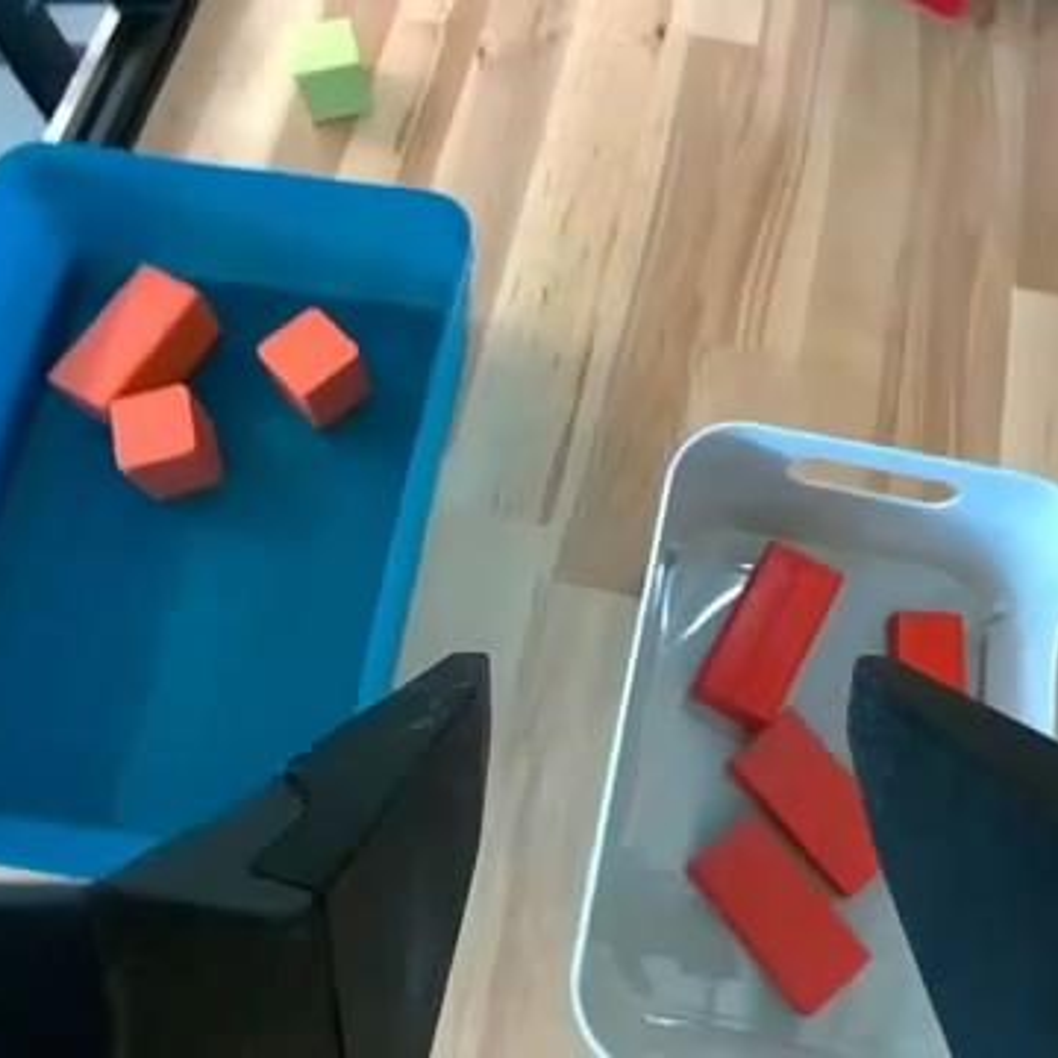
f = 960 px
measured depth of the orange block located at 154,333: 14.5 in
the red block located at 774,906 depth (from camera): 12.5 in
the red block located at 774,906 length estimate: 2.4 in
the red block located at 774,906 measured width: 1.2 in
